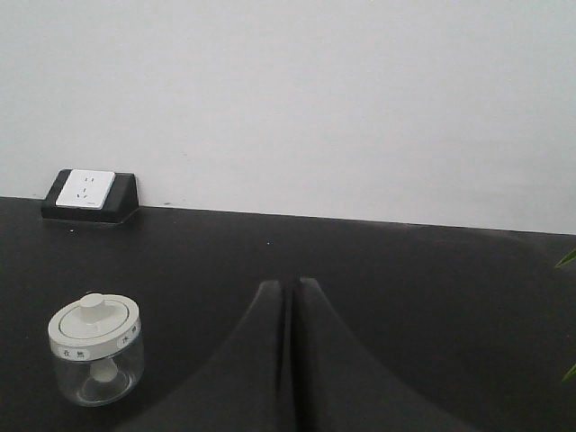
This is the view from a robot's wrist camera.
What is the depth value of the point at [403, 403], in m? 0.067 m
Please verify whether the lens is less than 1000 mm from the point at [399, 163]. yes
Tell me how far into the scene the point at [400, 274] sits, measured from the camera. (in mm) 677 mm
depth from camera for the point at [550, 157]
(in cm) 78.9 cm
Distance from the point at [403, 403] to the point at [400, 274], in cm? 63.3 cm
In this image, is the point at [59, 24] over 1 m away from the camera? no
